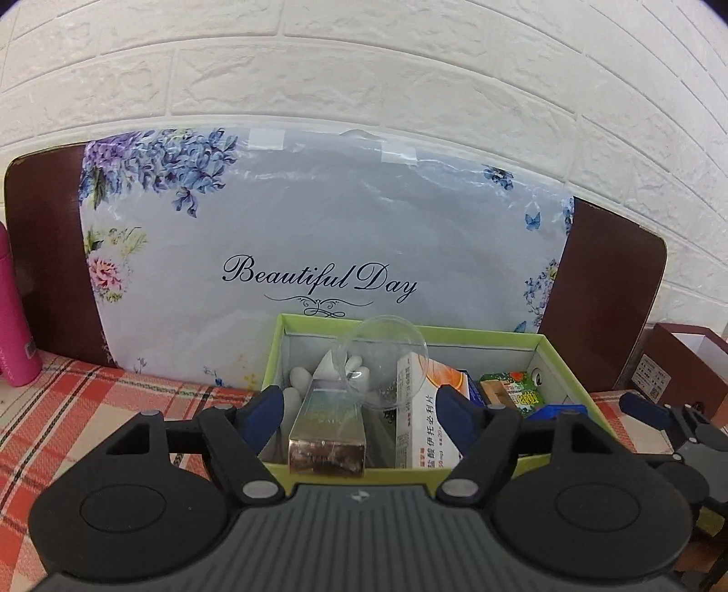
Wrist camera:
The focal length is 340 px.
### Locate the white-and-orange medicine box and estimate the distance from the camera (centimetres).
417,410, 23.8 centimeters

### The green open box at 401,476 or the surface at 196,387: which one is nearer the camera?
the green open box at 401,476

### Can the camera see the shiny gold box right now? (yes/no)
yes

